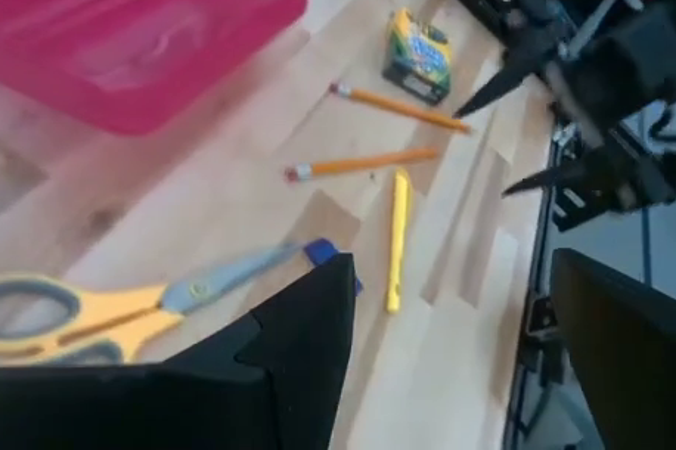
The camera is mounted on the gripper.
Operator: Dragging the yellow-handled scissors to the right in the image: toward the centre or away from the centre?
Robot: toward the centre
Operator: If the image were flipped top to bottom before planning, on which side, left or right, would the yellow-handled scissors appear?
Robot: left
